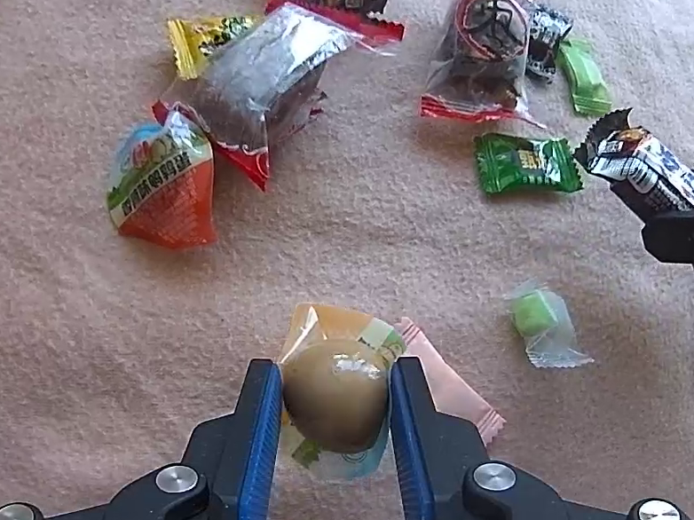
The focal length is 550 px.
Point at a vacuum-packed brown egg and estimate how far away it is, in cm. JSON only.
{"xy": [337, 380], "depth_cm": 11.6}
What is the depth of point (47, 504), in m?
0.12
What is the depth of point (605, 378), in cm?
18.1
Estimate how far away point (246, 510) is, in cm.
7.3
